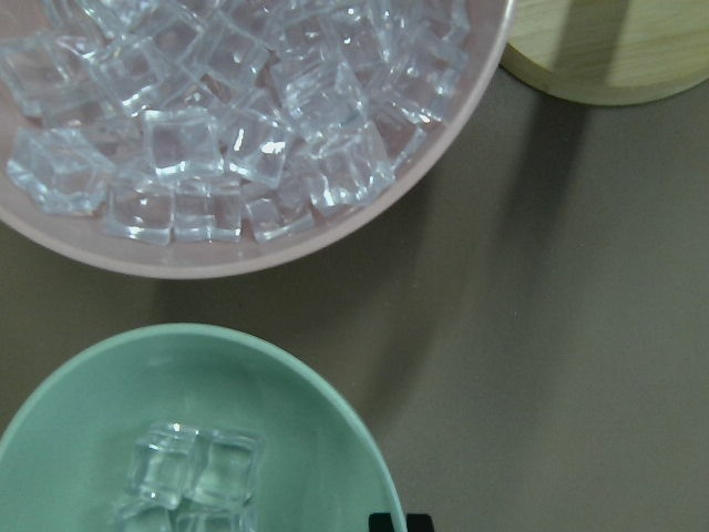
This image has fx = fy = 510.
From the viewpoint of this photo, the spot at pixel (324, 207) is 17.5 cm away.
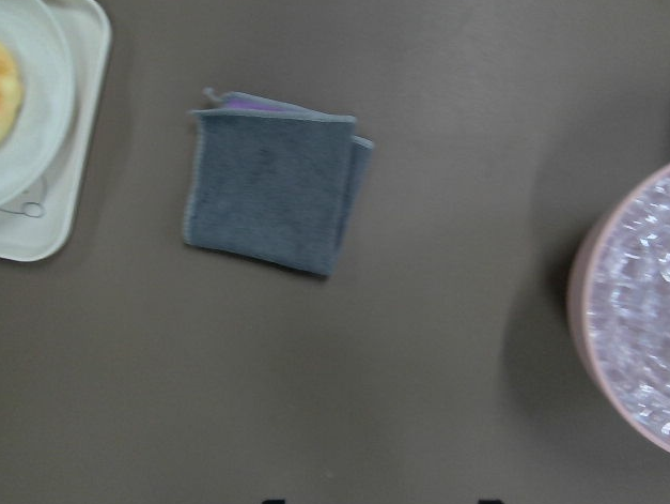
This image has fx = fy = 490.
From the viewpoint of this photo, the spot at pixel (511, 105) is 39.6 cm away.
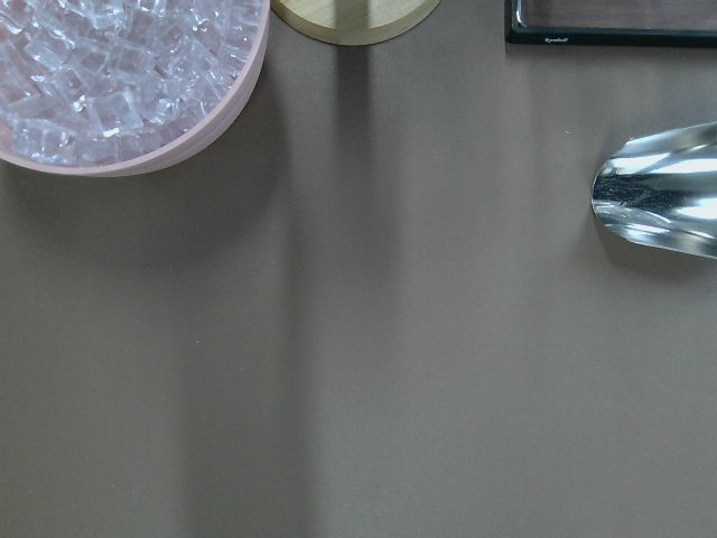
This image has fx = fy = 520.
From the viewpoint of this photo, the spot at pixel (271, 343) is 36.1 cm away.
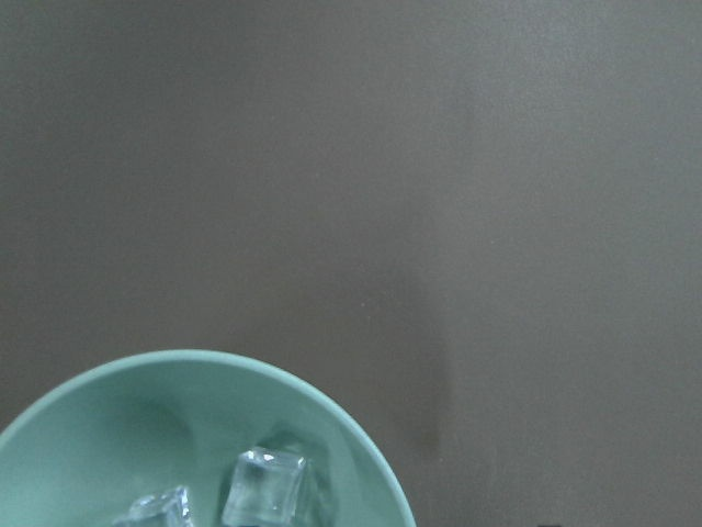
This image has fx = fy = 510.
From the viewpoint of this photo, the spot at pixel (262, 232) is 20.7 cm away.
